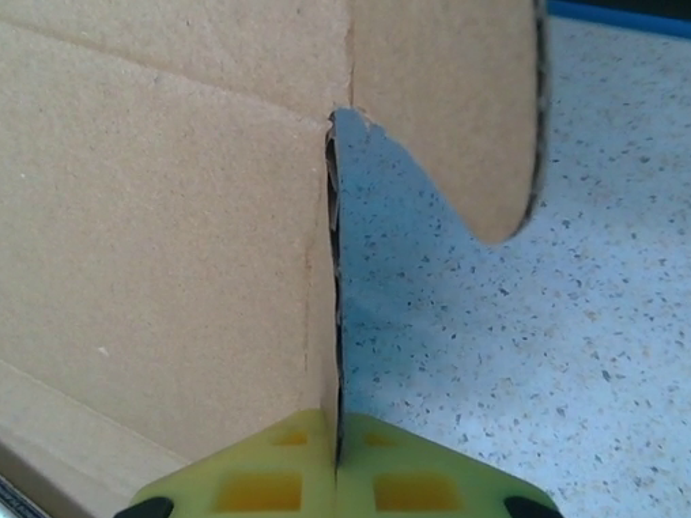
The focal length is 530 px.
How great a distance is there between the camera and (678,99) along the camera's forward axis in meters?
0.274

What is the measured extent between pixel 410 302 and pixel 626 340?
0.100 metres

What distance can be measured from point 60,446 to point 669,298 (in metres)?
0.299

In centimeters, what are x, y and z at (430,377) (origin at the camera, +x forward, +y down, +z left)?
(25.6, 5.6, -4.0)

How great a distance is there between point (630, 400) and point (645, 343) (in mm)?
27

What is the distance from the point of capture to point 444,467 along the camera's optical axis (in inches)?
2.83

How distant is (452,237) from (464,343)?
0.054 meters

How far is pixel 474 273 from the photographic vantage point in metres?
0.266

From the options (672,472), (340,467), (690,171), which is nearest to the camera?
(340,467)

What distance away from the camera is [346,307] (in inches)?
10.68

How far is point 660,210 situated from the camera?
10.26 inches

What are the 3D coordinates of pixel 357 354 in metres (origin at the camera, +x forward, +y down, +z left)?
(0.264, 0.047, -0.005)

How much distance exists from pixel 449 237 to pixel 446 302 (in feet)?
0.111

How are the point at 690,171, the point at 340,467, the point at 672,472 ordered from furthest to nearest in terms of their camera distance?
1. the point at 690,171
2. the point at 672,472
3. the point at 340,467

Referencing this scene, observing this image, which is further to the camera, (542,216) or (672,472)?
(542,216)

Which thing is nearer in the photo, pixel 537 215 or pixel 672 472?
pixel 672 472

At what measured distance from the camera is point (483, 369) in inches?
9.97

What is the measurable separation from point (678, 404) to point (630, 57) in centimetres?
17.7

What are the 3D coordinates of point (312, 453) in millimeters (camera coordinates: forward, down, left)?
(75, 27, 5)

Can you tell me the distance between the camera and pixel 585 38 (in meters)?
0.291

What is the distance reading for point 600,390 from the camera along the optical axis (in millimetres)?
243

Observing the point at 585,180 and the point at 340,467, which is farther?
the point at 585,180

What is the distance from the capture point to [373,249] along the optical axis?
0.277 meters
